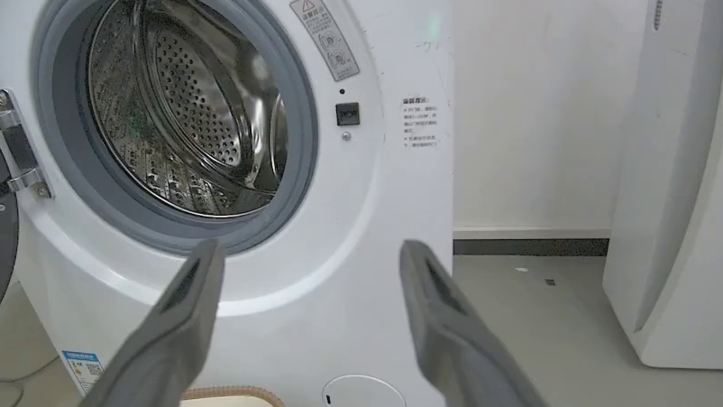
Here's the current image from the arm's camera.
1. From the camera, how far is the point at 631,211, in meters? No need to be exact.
0.75 m.
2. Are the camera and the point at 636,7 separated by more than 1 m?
No.
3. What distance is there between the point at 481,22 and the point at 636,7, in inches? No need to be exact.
10 in.
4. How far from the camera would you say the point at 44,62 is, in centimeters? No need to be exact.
45 cm.
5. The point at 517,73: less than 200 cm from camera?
Yes.
